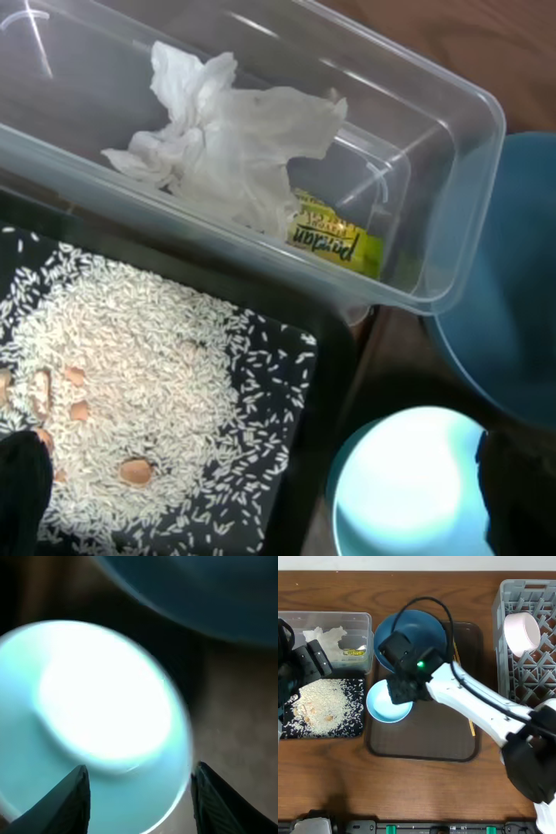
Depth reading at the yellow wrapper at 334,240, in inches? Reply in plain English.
In camera coordinates, the yellow wrapper at 334,240 has a depth of 13.2 inches.
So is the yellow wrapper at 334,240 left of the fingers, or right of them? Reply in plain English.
The yellow wrapper at 334,240 is positioned to the gripper's right.
